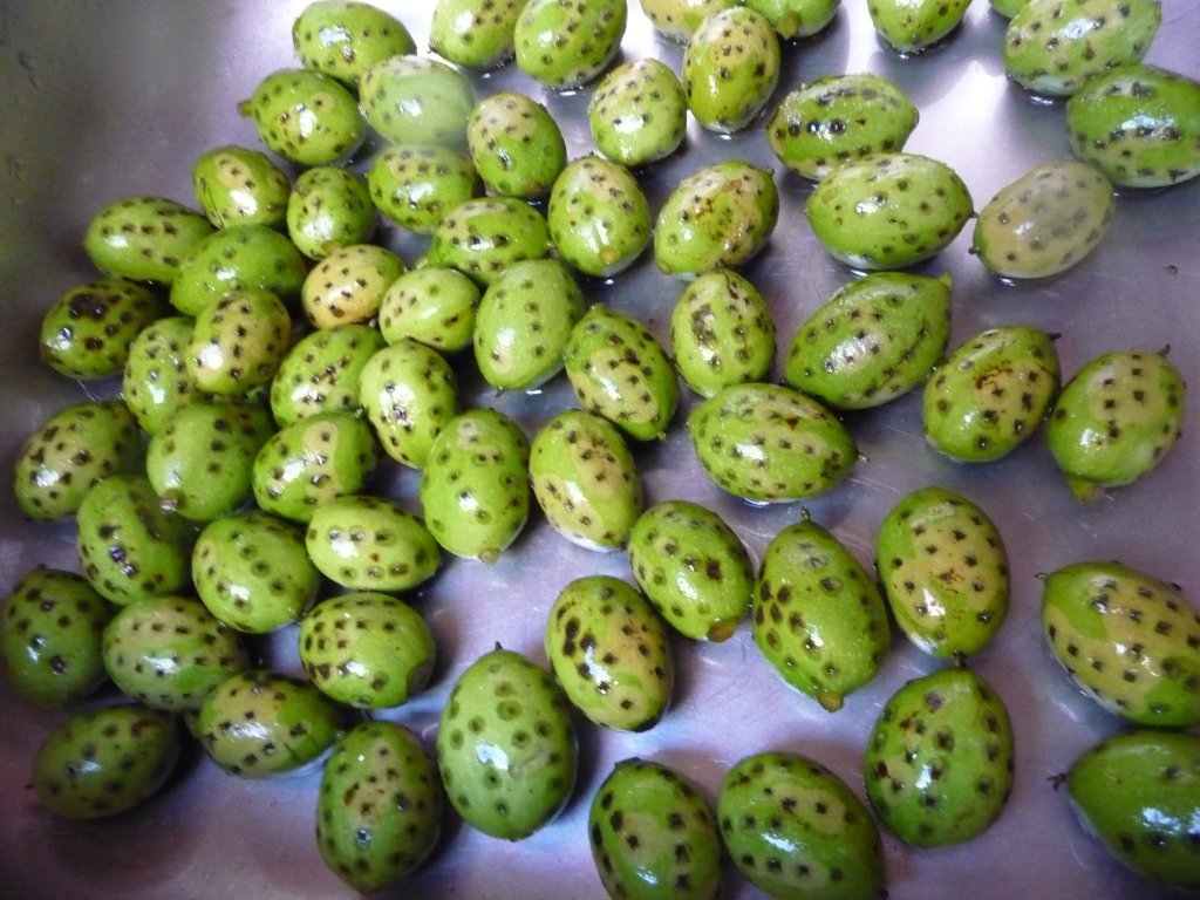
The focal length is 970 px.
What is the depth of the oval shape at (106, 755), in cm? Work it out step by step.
Endpoints: (34, 762), (178, 762)
True size ≈ 4.0 cm
Apparent size = 178 - 34 = 144 px
Depth = focal length · true size / apparent size = 970 · 4.0 / 144 = 26.9 cm
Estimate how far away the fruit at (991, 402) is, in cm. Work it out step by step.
Endpoints: (922, 394), (1057, 394)
True size ≈ 4.0 cm
Apparent size = 1057 - 922 = 135 px
Depth = focal length · true size / apparent size = 970 · 4.0 / 135 = 28.7 cm
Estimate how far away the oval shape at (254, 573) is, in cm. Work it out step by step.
Endpoints: (191, 574), (319, 574)
True size ≈ 3.6 cm
Apparent size = 319 - 191 = 128 px
Depth = focal length · true size / apparent size = 970 · 3.6 / 128 = 27.3 cm
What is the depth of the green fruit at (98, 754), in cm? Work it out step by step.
Endpoints: (35, 760), (179, 760)
True size ≈ 4.0 cm
Apparent size = 179 - 35 = 144 px
Depth = focal length · true size / apparent size = 970 · 4.0 / 144 = 26.9 cm
